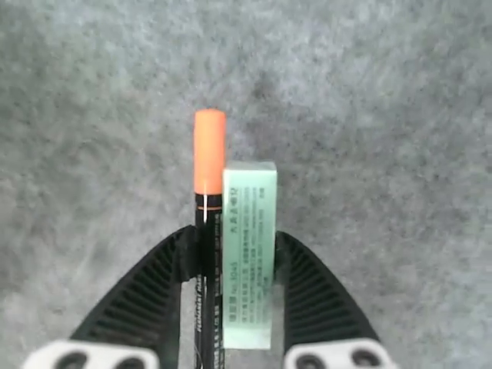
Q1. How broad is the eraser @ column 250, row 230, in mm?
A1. 17

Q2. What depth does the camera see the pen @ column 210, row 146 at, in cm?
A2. 11.3

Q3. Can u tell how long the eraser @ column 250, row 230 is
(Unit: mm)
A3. 66

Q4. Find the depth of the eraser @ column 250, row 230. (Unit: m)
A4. 0.114

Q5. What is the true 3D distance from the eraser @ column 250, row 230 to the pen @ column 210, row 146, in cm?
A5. 3.1

